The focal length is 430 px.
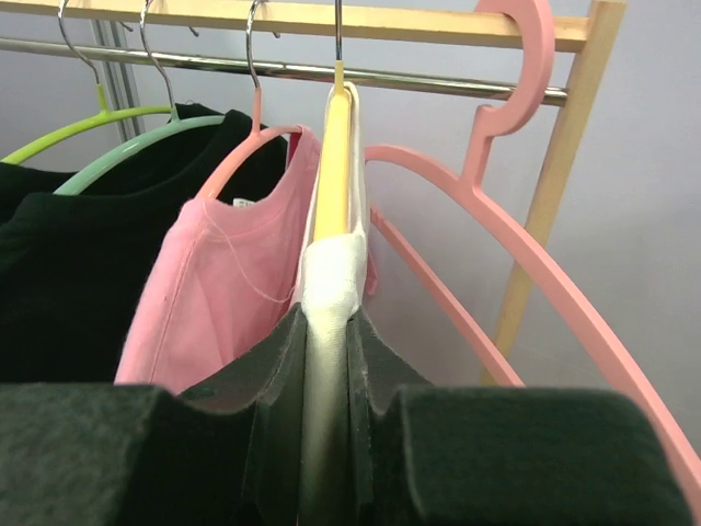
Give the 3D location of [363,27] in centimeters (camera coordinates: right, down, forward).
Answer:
(0.9, -13.3, 24.1)

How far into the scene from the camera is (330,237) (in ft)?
0.460

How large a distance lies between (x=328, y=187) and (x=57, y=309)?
19.1 cm

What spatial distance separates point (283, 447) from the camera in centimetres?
8.0

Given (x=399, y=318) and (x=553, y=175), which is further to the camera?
(x=399, y=318)

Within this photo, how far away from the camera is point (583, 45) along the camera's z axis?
217 millimetres

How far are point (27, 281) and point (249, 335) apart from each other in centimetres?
12.8

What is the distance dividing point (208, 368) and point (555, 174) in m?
0.228

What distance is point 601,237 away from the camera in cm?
42.6

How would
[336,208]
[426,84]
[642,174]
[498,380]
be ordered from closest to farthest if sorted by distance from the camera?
[336,208] → [426,84] → [498,380] → [642,174]

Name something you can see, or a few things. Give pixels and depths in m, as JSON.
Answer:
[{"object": "metal rail", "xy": [482, 87], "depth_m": 0.246}]

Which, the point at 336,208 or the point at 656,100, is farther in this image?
the point at 656,100

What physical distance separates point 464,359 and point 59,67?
712 millimetres

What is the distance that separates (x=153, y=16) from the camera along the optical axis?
276 mm

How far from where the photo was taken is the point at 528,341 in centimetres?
52.5

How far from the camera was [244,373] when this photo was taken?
8.6cm

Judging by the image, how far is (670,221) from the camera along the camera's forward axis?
0.389 m

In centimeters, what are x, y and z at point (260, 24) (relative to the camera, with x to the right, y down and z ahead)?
(-5.4, -14.5, 26.1)
